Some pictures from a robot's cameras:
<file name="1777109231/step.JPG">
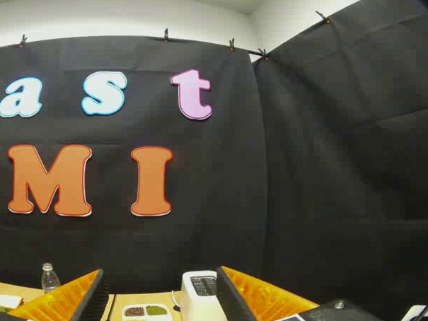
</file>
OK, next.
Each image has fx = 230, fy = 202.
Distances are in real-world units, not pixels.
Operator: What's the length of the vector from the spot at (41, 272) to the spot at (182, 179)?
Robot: Roughly 74.8 cm in a straight line.
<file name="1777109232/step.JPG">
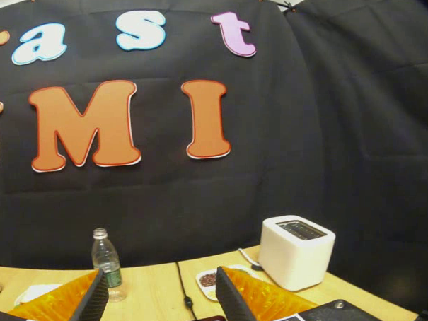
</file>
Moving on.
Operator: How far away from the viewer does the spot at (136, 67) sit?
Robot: 66.7 cm.
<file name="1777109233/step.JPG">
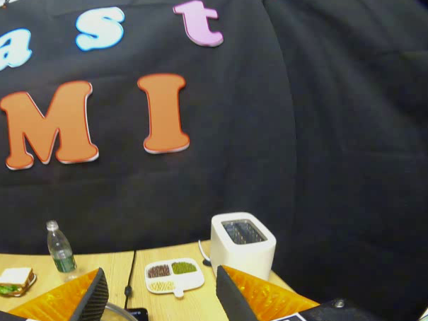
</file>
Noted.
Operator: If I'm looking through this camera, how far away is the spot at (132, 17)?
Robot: The spot at (132, 17) sits about 66.3 cm away.
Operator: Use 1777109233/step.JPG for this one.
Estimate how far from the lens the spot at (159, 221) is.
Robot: Around 77.0 cm.
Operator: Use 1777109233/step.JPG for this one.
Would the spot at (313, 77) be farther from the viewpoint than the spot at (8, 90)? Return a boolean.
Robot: True
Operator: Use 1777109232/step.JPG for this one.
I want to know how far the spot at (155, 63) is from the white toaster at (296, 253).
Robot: The distance is about 74.8 cm.
